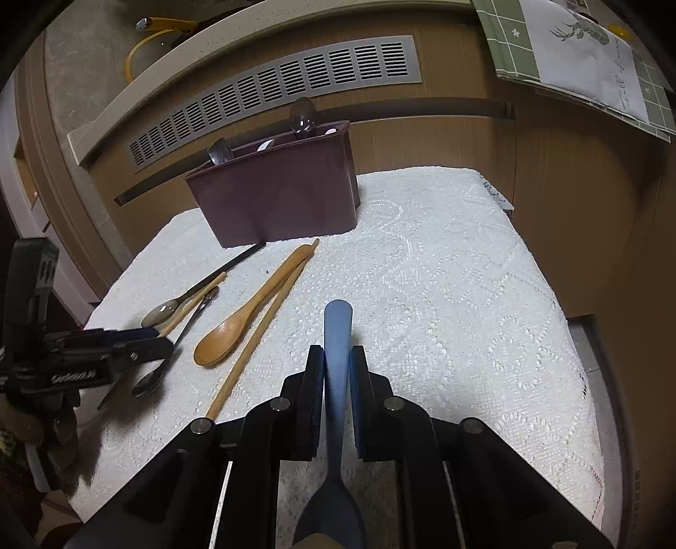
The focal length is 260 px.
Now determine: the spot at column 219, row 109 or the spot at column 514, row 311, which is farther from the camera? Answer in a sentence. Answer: The spot at column 219, row 109 is further away.
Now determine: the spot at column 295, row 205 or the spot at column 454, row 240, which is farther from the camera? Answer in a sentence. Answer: The spot at column 295, row 205 is further away.
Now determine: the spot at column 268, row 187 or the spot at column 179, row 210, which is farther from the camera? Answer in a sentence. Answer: The spot at column 179, row 210 is further away.
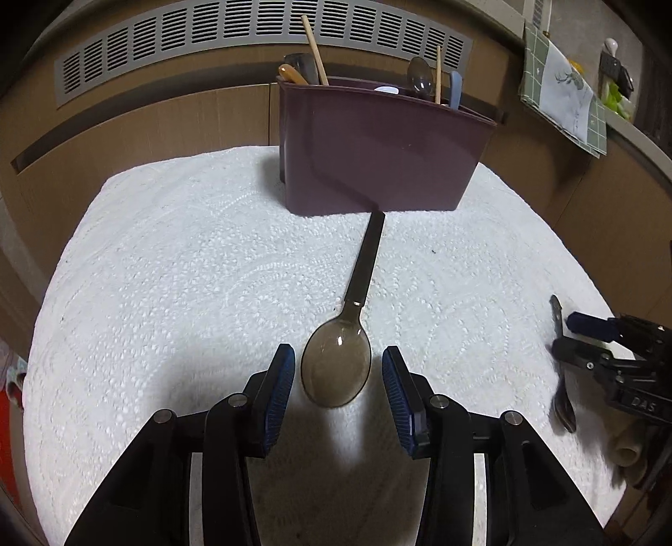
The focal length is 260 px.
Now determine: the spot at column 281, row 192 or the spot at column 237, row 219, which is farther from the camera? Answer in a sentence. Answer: The spot at column 281, row 192 is further away.
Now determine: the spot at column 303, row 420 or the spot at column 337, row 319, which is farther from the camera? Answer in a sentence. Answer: The spot at column 337, row 319 is further away.
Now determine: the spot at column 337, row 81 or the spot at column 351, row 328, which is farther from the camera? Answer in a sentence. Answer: The spot at column 337, row 81 is further away.
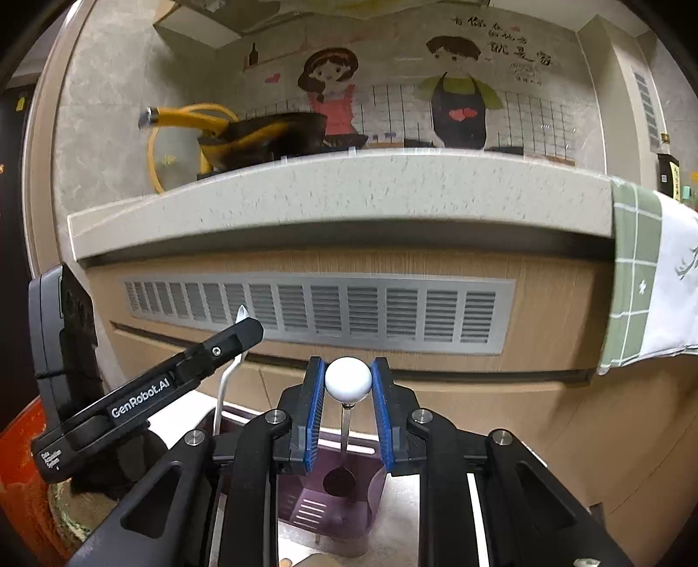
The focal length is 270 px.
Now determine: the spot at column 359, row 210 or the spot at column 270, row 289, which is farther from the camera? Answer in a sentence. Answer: The spot at column 270, row 289 is further away.
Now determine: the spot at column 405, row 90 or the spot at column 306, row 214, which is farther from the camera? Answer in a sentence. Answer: The spot at column 405, row 90 is further away.
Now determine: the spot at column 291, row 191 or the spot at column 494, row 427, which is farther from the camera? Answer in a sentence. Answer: The spot at column 494, row 427 is further away.
